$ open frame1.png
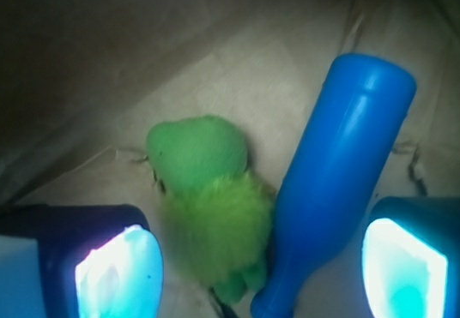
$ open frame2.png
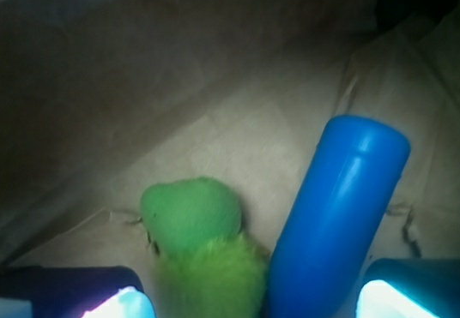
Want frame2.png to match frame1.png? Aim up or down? down
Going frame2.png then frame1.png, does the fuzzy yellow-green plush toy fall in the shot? no
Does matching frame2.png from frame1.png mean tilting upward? yes
